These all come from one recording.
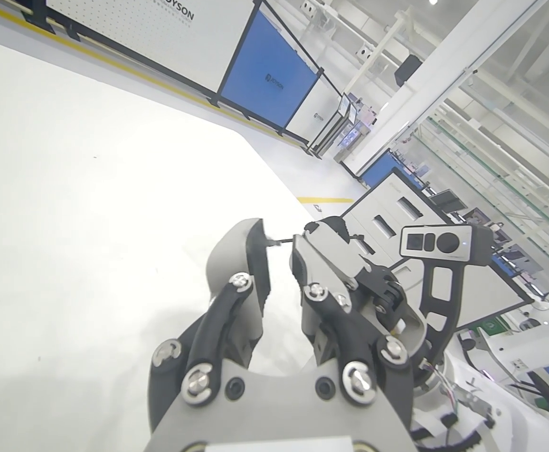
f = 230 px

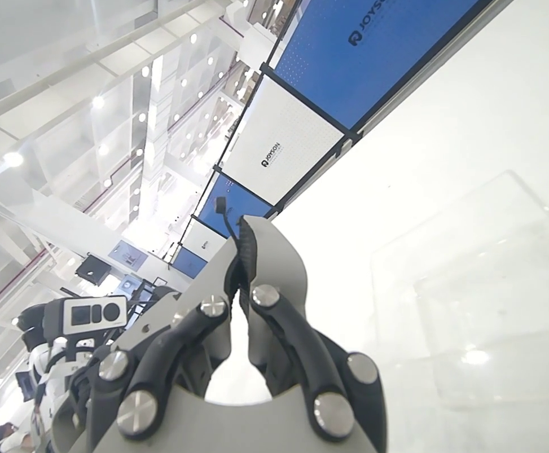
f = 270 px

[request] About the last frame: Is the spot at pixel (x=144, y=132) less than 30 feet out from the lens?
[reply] Yes.
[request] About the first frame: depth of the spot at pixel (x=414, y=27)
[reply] I'd say 12.4 feet.
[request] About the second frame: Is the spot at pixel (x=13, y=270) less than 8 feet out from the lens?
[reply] No.
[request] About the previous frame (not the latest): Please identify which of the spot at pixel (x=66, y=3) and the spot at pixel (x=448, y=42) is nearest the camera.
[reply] That's the spot at pixel (x=66, y=3).
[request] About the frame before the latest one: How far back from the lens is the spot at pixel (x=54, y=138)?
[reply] Approximately 0.8 feet.
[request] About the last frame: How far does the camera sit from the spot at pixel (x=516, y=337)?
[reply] Roughly 0.5 feet from the viewpoint.
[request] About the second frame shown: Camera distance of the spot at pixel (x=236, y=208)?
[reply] Somewhere near 11.4 feet.
